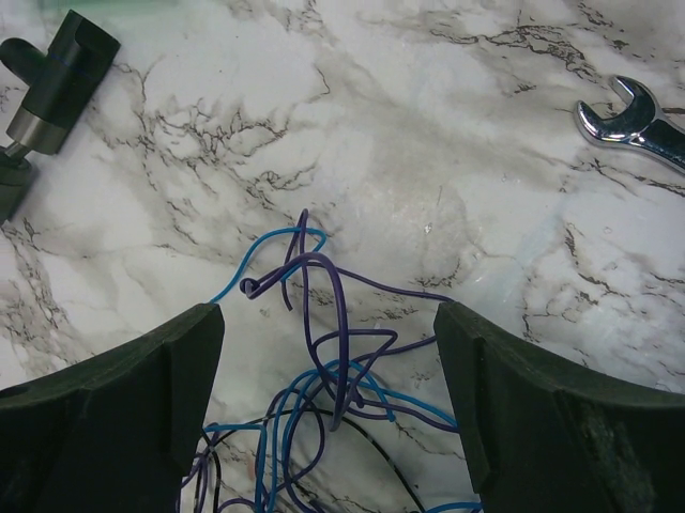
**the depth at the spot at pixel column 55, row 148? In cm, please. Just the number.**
23.5

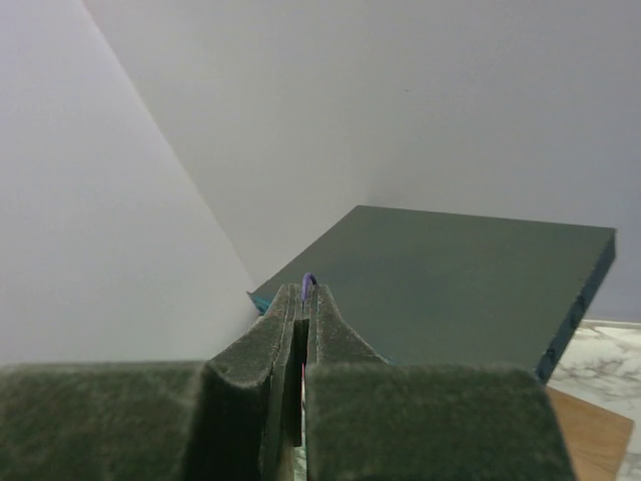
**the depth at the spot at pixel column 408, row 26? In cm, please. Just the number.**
57.5

